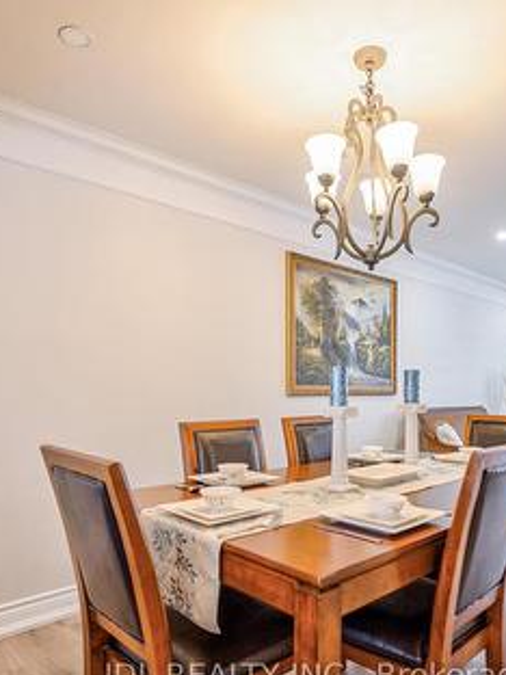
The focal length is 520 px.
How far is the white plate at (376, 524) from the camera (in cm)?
147.5
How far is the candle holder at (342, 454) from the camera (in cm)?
189.7
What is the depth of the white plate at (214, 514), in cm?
155.3
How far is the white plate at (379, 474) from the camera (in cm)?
214.6
